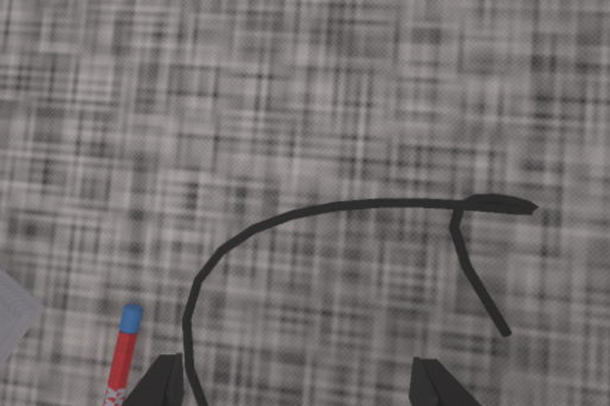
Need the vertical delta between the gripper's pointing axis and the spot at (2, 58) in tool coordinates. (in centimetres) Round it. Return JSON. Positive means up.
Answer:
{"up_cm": 8}
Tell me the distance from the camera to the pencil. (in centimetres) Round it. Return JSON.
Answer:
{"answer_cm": 23}
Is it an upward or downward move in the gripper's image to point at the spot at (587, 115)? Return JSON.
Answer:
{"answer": "up"}
